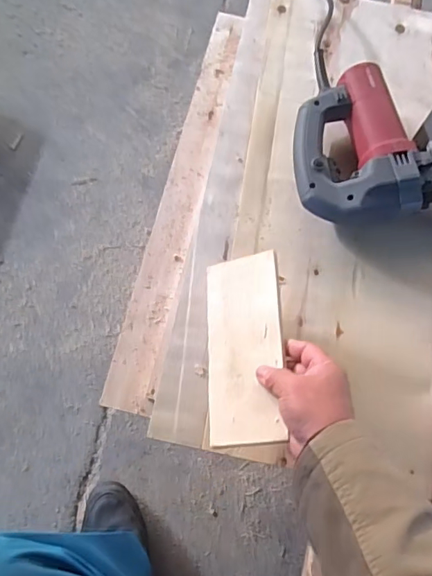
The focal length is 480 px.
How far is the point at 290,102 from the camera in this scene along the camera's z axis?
2.522 ft

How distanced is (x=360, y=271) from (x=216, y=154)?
10.48 inches

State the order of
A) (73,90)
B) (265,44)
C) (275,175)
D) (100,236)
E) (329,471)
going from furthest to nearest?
1. (73,90)
2. (100,236)
3. (265,44)
4. (275,175)
5. (329,471)

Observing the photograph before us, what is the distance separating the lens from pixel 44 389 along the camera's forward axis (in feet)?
2.743

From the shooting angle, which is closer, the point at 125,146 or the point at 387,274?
the point at 387,274

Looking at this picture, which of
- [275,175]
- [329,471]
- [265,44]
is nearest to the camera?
[329,471]

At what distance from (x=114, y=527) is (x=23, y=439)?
0.221 metres

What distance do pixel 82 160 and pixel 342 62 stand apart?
535mm

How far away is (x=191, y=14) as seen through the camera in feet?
3.903

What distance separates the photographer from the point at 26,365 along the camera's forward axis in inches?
33.55

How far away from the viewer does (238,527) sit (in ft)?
2.545

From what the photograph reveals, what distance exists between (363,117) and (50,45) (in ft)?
2.632

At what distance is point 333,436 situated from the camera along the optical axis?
0.416m

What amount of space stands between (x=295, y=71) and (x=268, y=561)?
0.786 metres

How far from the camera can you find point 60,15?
117.0cm

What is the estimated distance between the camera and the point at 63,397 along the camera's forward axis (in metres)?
0.832

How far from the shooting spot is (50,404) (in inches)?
32.50

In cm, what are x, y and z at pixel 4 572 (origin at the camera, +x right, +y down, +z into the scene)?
(-15.2, 20.6, 32.8)

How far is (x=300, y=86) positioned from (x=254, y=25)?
5.41 inches

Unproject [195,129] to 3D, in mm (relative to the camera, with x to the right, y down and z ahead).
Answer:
(-38, -276, 879)

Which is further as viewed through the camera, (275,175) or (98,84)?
(98,84)

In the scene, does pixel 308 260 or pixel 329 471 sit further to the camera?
pixel 308 260

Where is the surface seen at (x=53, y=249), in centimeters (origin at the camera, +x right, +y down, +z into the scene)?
(-31.8, -7.2, 93.9)
